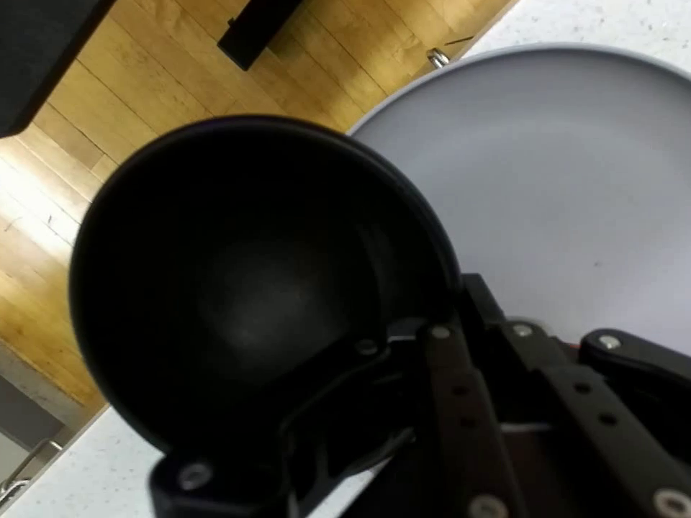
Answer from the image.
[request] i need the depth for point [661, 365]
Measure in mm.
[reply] 111 mm
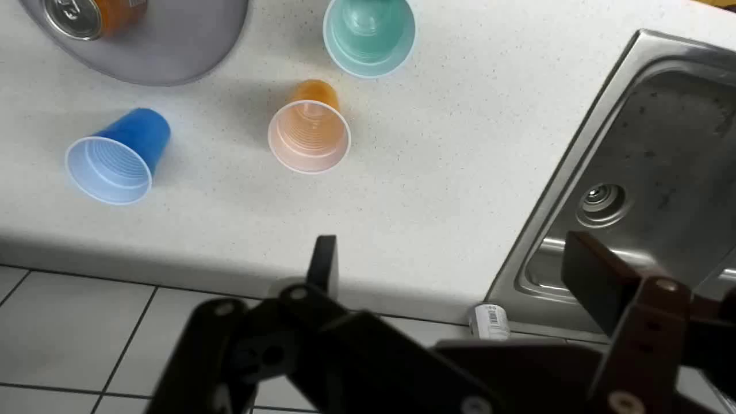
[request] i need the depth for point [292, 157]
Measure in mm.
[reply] 506 mm
